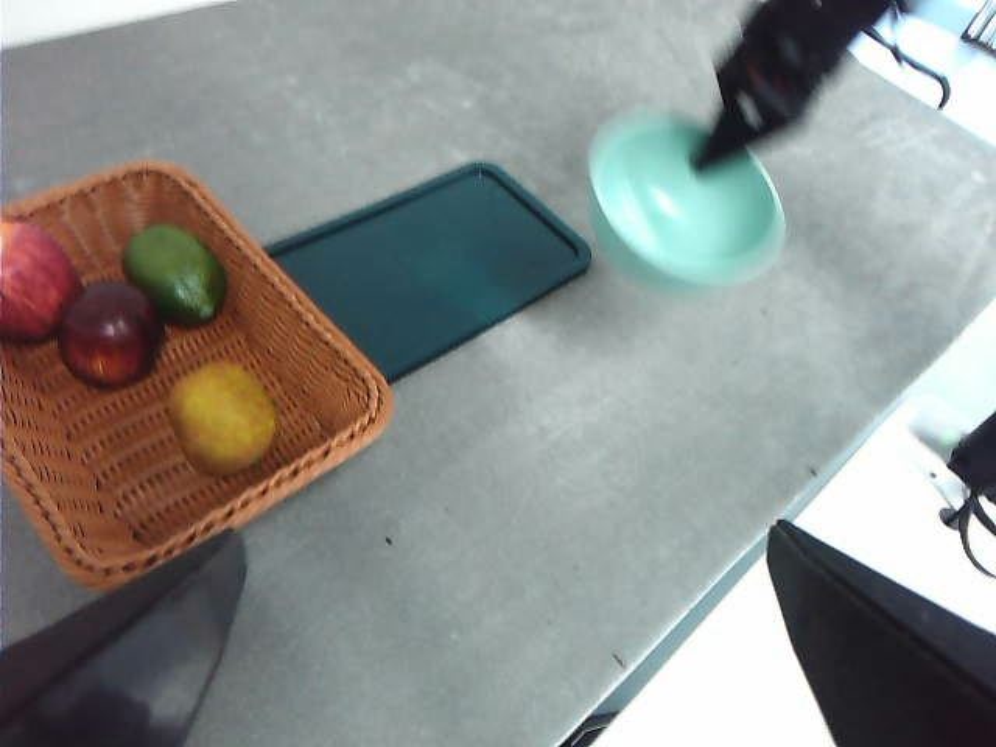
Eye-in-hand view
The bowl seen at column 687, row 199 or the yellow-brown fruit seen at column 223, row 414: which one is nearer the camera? The yellow-brown fruit, by the look of it.
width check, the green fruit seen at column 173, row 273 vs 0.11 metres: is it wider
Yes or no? no
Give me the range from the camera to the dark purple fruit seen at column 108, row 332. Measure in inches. That's 17.0 inches.
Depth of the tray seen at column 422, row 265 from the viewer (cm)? That's 59.5 centimetres.
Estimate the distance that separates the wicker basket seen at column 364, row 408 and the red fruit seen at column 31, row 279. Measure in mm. Roughly 220 millimetres in a straight line.
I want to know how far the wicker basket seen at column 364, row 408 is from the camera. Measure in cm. Looks like 43.9 centimetres.
